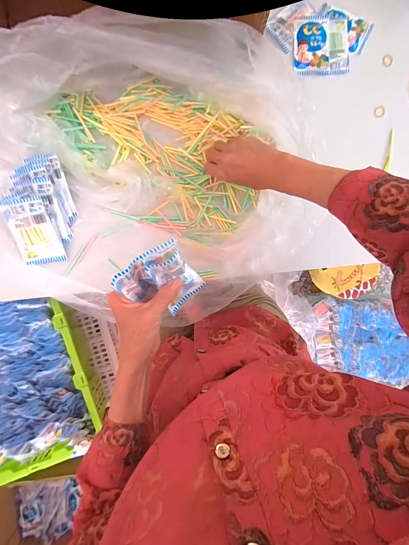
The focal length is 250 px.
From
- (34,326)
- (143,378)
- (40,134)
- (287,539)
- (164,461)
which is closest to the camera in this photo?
(287,539)

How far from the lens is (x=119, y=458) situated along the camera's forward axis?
30.5cm

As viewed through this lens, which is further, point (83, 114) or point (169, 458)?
point (83, 114)

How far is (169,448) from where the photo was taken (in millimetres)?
262

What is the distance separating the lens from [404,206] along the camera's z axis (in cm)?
26.4

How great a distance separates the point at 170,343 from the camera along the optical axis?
527mm

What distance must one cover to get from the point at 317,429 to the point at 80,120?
1.813ft

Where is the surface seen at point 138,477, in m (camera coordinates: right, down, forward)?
(-0.065, 0.199, 0.246)

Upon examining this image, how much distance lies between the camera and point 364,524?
0.16 m

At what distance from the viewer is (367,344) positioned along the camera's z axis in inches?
39.65

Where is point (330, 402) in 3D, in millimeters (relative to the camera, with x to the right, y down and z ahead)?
(118, 122, 236)

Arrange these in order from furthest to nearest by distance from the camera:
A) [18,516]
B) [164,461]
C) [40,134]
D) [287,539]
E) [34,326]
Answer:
[18,516] → [34,326] → [40,134] → [164,461] → [287,539]

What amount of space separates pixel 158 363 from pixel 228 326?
161 mm

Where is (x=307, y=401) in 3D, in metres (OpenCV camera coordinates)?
(0.101, 0.126, 0.248)

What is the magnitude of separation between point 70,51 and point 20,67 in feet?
0.24

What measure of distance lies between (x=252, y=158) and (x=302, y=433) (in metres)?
0.33

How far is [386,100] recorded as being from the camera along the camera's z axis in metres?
0.48

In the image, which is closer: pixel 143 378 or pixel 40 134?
pixel 143 378

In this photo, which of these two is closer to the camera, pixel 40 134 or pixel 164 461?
pixel 164 461

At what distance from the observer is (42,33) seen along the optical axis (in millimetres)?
317

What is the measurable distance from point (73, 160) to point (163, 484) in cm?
45.4

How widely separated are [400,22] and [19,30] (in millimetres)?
670

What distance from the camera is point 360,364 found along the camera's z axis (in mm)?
986
